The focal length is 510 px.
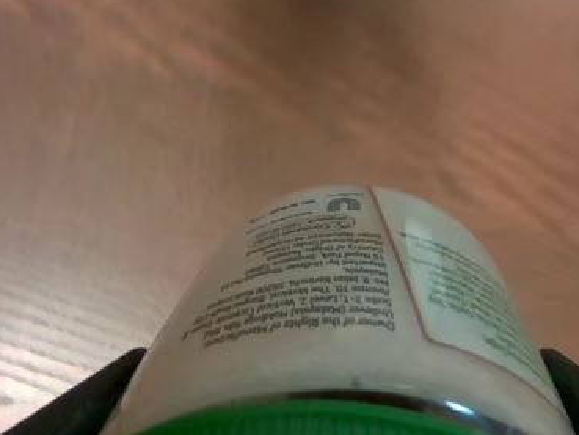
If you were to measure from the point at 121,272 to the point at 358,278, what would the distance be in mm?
222

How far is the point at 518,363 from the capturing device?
2.74 inches

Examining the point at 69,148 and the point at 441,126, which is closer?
the point at 69,148

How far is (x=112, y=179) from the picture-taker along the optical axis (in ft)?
0.886

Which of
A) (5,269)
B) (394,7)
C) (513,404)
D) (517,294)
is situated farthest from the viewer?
(517,294)

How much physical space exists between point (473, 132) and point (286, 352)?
0.290 m

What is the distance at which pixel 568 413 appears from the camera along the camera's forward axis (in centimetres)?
7.3

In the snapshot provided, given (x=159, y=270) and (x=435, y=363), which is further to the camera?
(x=159, y=270)

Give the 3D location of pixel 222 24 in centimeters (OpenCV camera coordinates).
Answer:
(-3.6, -10.6, 27.8)

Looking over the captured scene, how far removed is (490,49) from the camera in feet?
1.041

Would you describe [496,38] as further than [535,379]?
Yes

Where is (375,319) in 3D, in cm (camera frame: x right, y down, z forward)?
(1.1, 1.3, 6.7)

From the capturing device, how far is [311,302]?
0.071 meters

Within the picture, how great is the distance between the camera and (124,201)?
27.2 cm

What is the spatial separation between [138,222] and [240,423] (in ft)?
0.753

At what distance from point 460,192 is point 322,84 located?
112 millimetres

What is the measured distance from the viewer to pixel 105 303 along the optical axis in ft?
0.893

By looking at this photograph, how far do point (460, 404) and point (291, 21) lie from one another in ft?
0.871

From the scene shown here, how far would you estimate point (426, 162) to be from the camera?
12.27 inches

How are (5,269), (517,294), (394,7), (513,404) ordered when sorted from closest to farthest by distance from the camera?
1. (513,404)
2. (5,269)
3. (394,7)
4. (517,294)

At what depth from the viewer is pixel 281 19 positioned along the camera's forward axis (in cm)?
28.5

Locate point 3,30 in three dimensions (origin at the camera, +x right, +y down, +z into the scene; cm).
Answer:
(-13.8, -9.1, 25.5)

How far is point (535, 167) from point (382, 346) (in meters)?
0.314
